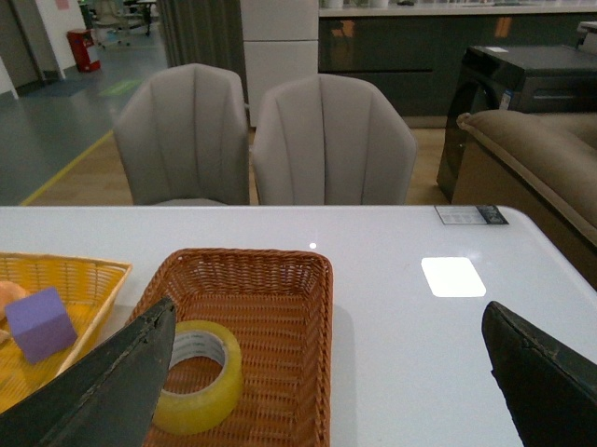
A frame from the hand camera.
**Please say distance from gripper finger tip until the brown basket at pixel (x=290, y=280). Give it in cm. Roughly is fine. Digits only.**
45

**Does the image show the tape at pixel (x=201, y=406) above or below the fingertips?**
below

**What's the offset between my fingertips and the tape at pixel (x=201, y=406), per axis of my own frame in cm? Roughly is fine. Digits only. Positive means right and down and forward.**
(-10, +27, +15)

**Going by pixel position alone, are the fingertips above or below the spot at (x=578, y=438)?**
above

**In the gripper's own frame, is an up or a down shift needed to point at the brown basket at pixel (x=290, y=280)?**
down

